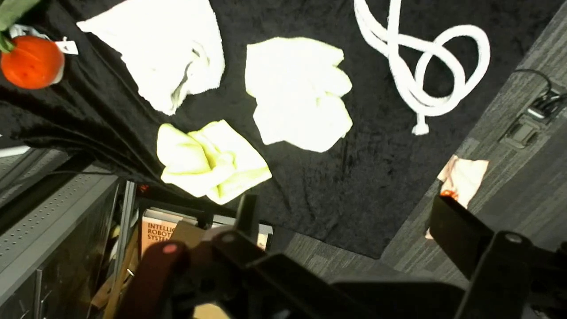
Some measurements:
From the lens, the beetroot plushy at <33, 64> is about 18.6 inches away.
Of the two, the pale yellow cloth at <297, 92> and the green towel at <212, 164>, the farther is the green towel.
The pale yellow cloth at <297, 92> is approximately 6.0 inches in width.
